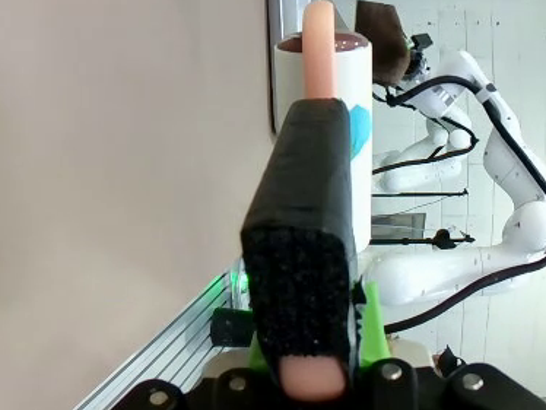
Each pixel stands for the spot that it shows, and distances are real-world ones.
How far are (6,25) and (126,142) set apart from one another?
0.534 feet

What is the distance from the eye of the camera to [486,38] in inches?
138.44

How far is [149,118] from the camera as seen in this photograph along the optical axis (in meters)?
0.46

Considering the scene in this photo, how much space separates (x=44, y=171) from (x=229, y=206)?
15.06 inches

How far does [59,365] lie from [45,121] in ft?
0.53

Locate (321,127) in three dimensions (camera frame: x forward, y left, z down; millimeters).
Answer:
(129, -12, -19)

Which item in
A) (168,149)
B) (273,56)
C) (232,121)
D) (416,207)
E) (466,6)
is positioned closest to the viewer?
(168,149)

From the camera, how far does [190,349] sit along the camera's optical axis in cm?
91.9

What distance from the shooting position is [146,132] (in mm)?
456

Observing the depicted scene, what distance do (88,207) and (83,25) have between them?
0.13m

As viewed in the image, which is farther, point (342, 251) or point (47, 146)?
point (47, 146)

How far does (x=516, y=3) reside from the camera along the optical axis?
3.39m

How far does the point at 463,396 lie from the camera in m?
0.10

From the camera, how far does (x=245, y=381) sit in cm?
10.8

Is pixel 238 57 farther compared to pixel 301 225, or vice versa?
pixel 238 57

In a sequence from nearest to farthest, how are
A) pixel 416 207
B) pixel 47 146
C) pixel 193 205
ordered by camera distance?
pixel 47 146, pixel 193 205, pixel 416 207

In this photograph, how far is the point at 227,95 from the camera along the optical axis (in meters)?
0.67

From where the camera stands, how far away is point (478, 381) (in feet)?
0.33

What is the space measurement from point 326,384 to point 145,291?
14.95 inches

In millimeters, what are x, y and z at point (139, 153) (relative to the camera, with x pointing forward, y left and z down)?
(446, 116, -44)

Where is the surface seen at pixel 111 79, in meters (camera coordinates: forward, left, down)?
(0.395, 0.128, -0.098)

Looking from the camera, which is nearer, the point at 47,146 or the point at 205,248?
the point at 47,146

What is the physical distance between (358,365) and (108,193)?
1.065 feet
